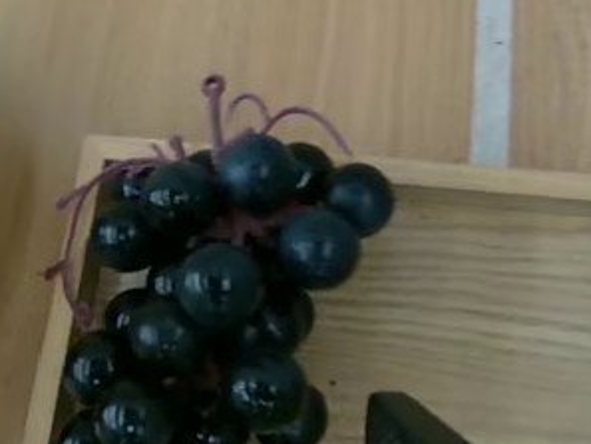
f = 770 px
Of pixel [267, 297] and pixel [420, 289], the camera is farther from pixel [420, 289].
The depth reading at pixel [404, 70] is 11in.
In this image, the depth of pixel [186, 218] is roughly 8in.
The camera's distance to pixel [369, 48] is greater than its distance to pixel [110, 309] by 2in.
